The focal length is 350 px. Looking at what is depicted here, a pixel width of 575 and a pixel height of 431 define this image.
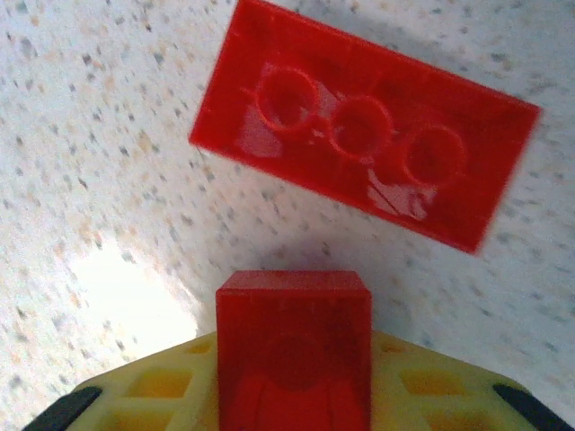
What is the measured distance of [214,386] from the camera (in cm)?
6.6

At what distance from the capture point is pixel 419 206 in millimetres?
74

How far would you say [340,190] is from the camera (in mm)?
73

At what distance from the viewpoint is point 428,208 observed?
0.073 metres

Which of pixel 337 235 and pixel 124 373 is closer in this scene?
pixel 124 373

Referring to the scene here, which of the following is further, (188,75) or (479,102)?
(188,75)

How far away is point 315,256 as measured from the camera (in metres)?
0.097

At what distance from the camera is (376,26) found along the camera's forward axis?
9.0 cm

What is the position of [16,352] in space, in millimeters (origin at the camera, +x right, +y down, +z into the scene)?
(-82, 40, 104)

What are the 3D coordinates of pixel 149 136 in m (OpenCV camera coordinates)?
(-0.038, -0.023, 0.095)

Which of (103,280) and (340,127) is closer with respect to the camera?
(340,127)

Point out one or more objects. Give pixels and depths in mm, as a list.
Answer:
- flat red brick (364, 171): 73 mm
- short red block (294, 350): 71 mm

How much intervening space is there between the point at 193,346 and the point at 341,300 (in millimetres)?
36

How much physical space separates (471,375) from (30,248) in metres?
0.116

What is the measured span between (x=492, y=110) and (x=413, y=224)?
2.7cm

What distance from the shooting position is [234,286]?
7.3cm

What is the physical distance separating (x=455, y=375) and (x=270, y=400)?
3.7 cm

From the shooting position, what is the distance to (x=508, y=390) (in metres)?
0.061
